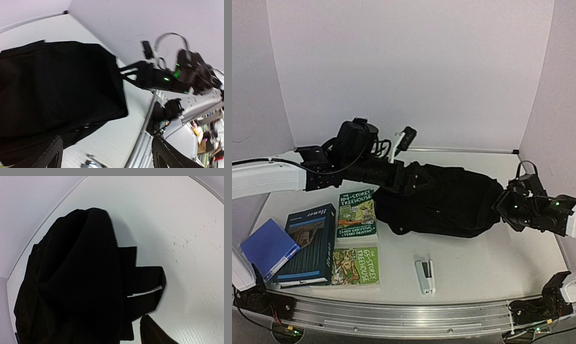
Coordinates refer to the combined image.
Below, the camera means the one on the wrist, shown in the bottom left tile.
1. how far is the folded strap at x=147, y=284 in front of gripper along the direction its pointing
0.10 m
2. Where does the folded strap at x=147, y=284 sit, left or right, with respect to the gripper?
Right
